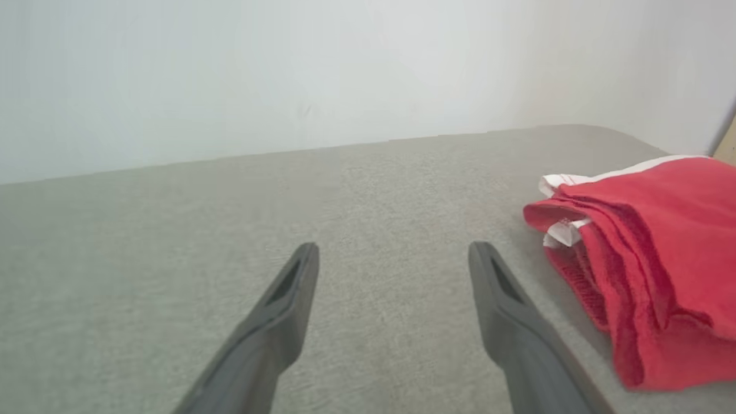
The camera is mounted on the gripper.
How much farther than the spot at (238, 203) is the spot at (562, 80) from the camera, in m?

0.409 m behind.

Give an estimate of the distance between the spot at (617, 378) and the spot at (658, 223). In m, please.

Around 0.090 m, point to point.

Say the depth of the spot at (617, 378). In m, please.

The spot at (617, 378) sits about 0.179 m away.

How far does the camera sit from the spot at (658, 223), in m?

0.199 m or so.

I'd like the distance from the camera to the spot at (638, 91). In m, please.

Estimated at 0.783 m.

